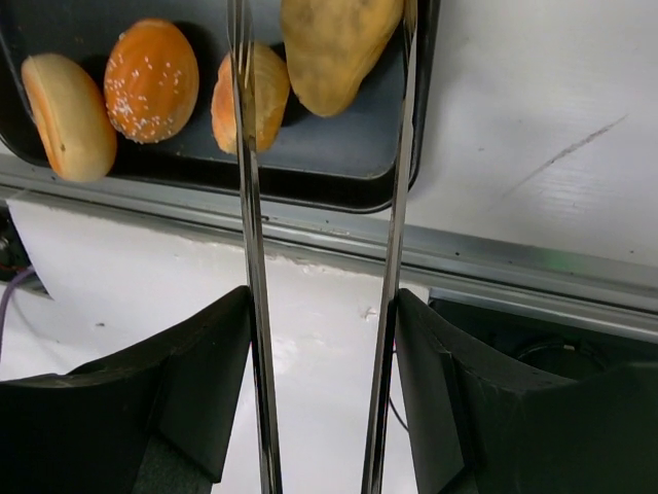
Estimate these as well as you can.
I want to know the distance between the gripper fingertips and the tray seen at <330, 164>. Reply in plain English. -> The fingertips are 149 mm from the tray.
What's the sideways correction so the jaws line up with the bun seen at <151, 71>? Reply in plain English. -> Maybe 107 mm to the left.
Tell me whether the jaws would still fall short of the bun seen at <151, 71> once pushed 63 mm along their axis. -> yes
